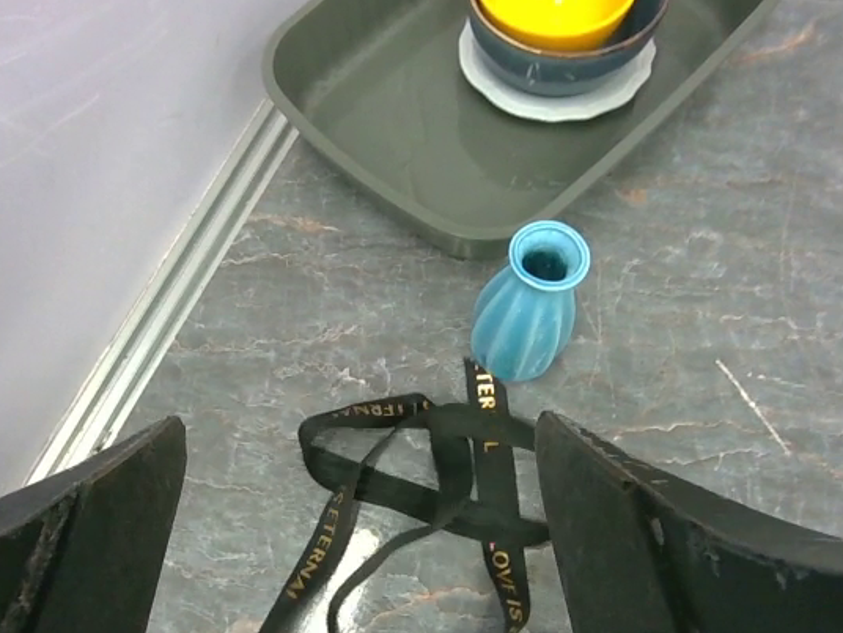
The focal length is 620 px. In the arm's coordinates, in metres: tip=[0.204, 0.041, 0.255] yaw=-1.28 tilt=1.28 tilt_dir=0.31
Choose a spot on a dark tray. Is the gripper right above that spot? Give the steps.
Dark tray: pixel (362, 73)
Going straight down, the gripper lands at: (395, 541)
Error right in the picture ≈ -0.017 m
Error up in the picture ≈ 0.370 m
Picture right, in the arm's axes = (cos(yaw), sin(yaw)) = (cos(-1.28), sin(-1.28)) = (0.287, -0.958)
Picture up, in the arm's axes = (-sin(yaw), cos(yaw)) = (0.958, 0.287)
Move = error right × picture right + error up × picture up = -0.017 × (0.287, -0.958) + 0.370 × (0.958, 0.287) = (0.350, 0.122) m
Target = tip + move = (0.204, 0.041) + (0.350, 0.122) = (0.554, 0.163) m
Length of the move = √(0.350² + 0.122²) = 0.371 m
Lined up (within 0.02 m)? 0.371 ≥ 0.02, so no
